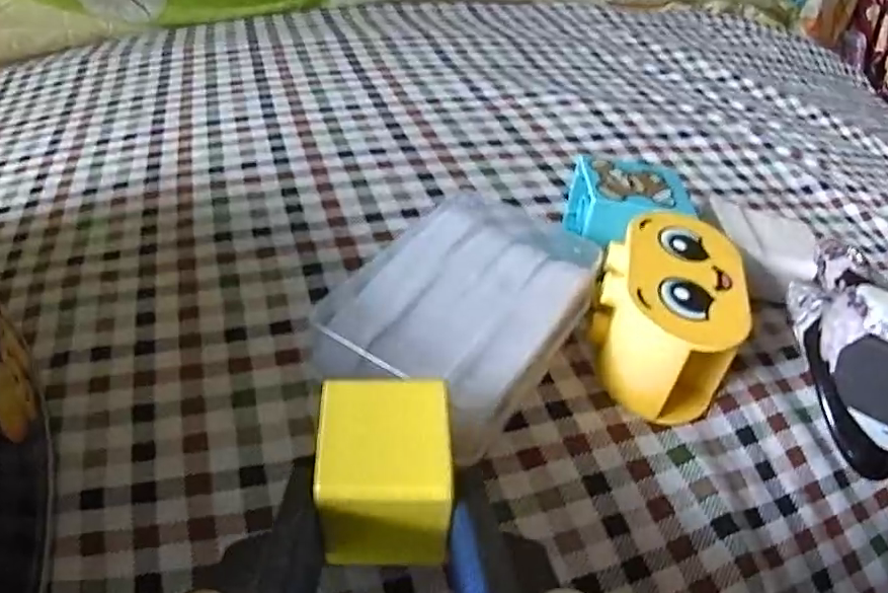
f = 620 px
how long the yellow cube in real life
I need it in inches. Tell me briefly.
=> Roughly 1.4 inches.
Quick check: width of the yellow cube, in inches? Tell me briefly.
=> 1.0 inches, roughly.
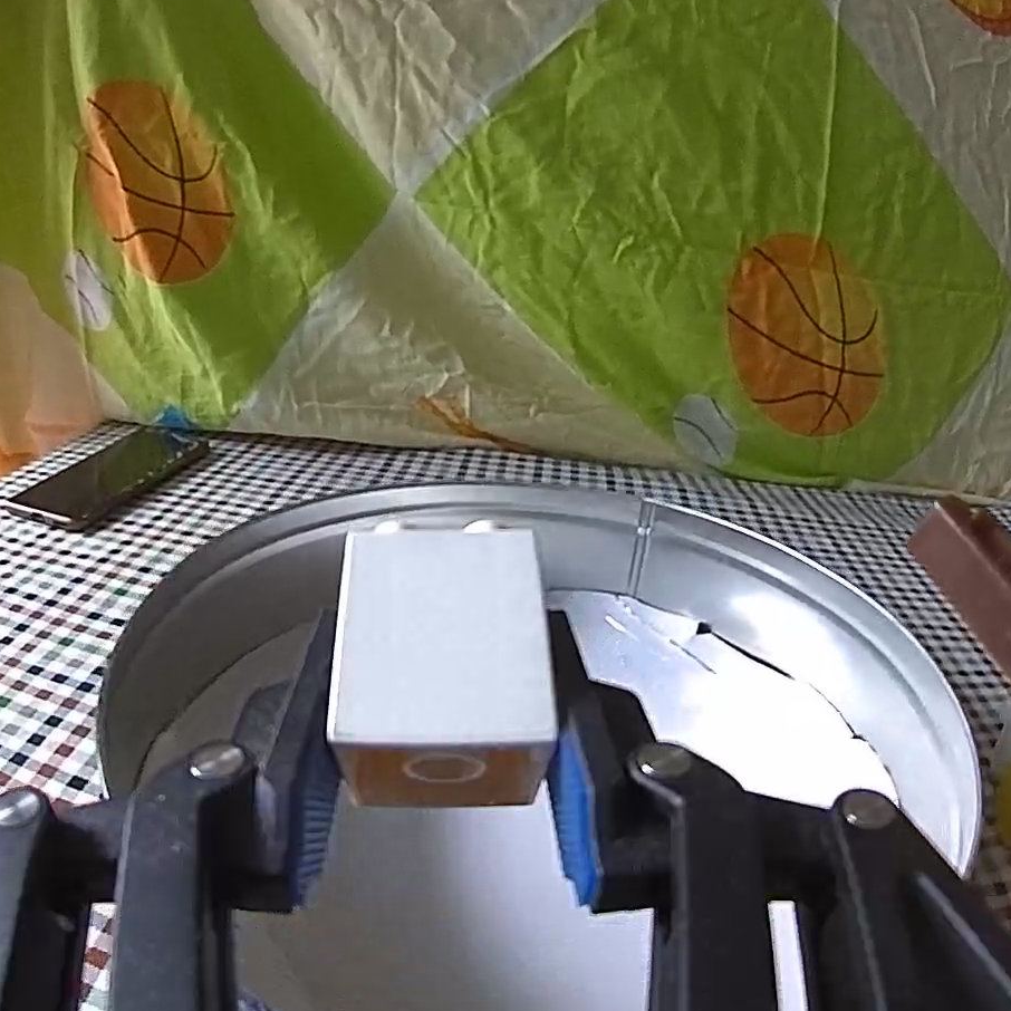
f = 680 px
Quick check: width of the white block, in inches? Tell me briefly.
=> 1.2 inches, roughly.
